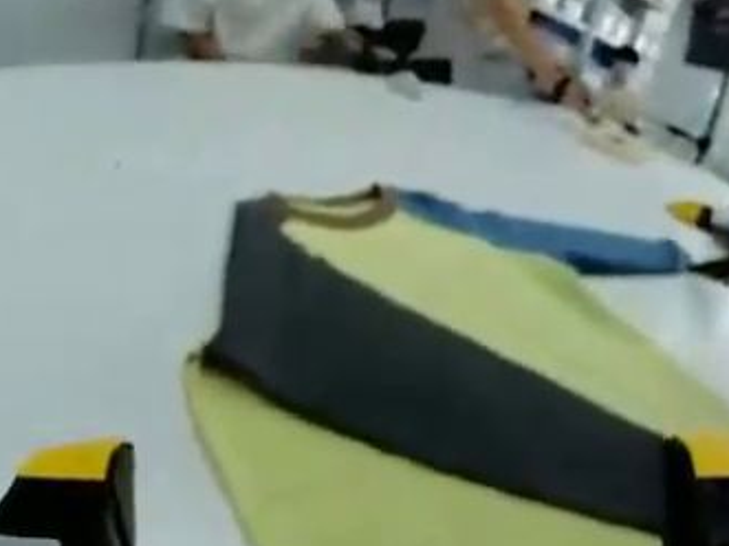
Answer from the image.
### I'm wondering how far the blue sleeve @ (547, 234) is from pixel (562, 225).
5.9 cm.

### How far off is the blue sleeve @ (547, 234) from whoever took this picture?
51.3 cm.

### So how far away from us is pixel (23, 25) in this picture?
172.6 cm.

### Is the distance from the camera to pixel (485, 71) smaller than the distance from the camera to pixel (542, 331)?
No.

